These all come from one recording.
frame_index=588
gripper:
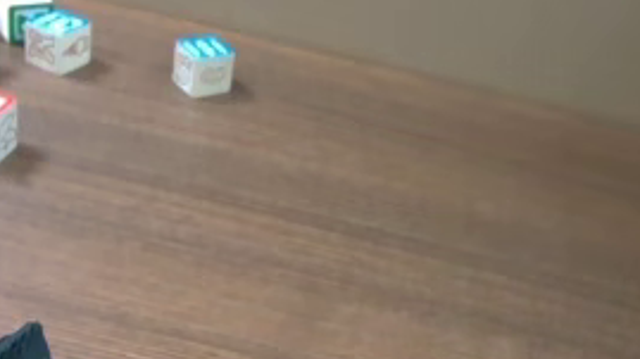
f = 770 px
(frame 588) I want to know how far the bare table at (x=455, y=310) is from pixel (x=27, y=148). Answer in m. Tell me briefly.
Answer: That's roughly 0.250m.
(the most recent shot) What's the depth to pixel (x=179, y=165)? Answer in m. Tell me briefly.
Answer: Roughly 0.461m from the viewpoint.
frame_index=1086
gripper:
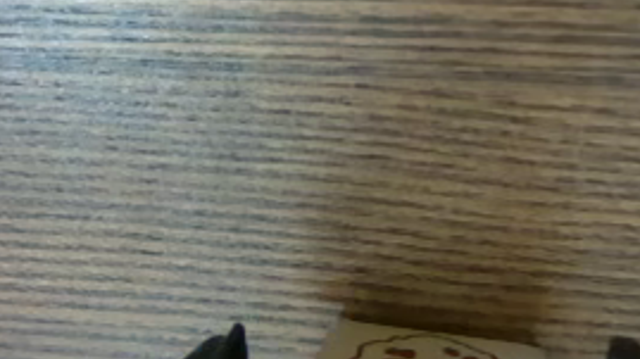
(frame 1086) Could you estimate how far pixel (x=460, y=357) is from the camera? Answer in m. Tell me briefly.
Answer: Close to 0.104m.
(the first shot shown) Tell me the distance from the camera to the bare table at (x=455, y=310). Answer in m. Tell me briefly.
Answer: It's roughly 0.392m from the lens.
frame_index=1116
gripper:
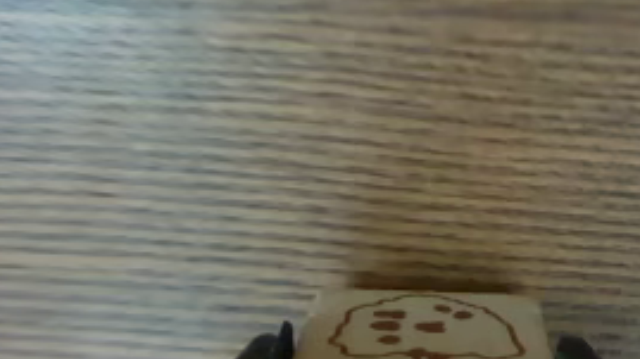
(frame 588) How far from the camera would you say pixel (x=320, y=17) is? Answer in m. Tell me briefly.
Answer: 0.628m or so.
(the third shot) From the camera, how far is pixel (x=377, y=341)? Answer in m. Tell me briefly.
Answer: Its depth is about 0.094m.
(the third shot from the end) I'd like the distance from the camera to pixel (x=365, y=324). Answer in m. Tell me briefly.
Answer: 0.372m from the camera.
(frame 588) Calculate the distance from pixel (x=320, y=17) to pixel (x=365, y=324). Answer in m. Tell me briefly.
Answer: ~0.325m
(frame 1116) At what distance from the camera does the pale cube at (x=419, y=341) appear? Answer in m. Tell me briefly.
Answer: Maybe 0.094m.
